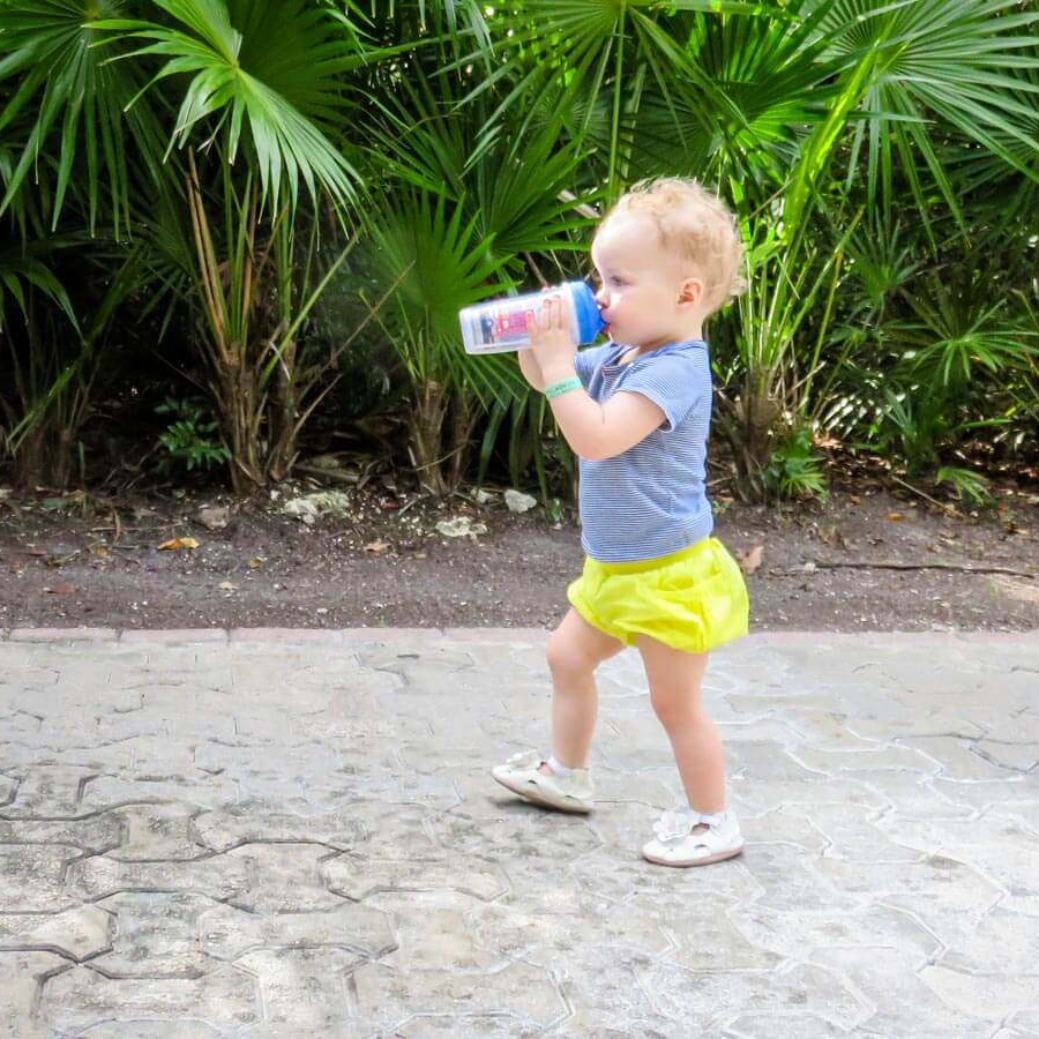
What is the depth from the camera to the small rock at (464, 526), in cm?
566.8
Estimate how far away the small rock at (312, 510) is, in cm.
565.2
